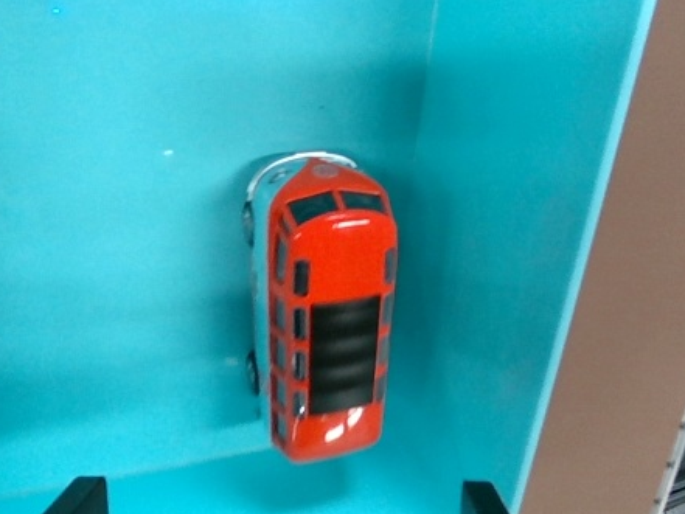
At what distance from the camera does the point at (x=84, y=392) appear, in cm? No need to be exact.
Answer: Roughly 25 cm from the viewpoint.
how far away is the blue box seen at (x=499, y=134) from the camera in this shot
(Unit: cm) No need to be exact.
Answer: It's about 22 cm away.
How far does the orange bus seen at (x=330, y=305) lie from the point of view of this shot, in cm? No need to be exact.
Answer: Its depth is about 22 cm.
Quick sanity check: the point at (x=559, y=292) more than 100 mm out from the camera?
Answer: Yep.
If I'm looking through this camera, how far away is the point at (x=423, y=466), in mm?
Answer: Looks like 292 mm.
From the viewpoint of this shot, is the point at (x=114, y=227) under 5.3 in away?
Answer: Nope.
